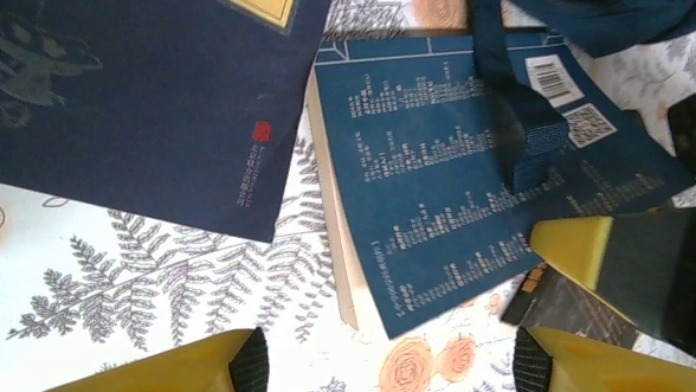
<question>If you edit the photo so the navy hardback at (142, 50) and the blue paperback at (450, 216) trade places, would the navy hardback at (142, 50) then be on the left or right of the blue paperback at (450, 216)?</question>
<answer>right</answer>
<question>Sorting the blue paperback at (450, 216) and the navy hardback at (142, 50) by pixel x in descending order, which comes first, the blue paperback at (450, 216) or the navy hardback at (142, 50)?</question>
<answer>the blue paperback</answer>
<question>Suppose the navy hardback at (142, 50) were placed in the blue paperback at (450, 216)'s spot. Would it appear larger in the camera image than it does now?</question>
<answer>no</answer>
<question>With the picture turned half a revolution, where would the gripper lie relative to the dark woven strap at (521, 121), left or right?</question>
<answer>right</answer>
